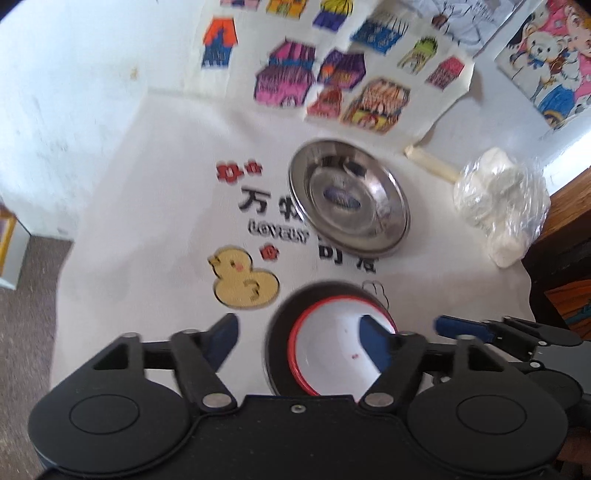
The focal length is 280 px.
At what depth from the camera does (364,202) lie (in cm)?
34.9

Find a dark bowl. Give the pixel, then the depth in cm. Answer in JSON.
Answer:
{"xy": [280, 325], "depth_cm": 20.5}

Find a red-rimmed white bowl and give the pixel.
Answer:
[331,346]

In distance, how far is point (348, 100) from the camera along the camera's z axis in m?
0.354

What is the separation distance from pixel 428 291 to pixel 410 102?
0.280 metres

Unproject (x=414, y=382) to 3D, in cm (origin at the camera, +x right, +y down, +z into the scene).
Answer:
(3.3, 3.7, 6.8)

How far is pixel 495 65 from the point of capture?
252 millimetres

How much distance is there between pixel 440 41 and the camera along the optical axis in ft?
0.799

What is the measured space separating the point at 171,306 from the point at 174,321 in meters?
0.014

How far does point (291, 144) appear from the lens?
35.9 centimetres

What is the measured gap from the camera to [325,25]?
245 mm

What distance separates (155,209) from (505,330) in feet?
1.115

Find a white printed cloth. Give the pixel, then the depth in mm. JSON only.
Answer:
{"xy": [154, 236], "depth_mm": 245}

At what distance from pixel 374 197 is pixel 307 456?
346 mm

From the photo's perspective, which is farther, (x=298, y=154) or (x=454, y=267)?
(x=454, y=267)

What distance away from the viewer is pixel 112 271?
0.214 m

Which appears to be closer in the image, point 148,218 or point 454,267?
point 148,218

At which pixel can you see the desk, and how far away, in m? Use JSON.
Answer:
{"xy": [111, 206], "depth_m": 0.237}

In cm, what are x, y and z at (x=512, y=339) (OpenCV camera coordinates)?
(16.4, 6.6, 15.7)

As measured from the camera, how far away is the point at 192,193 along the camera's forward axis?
27.7 centimetres

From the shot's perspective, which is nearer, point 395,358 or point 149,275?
point 395,358
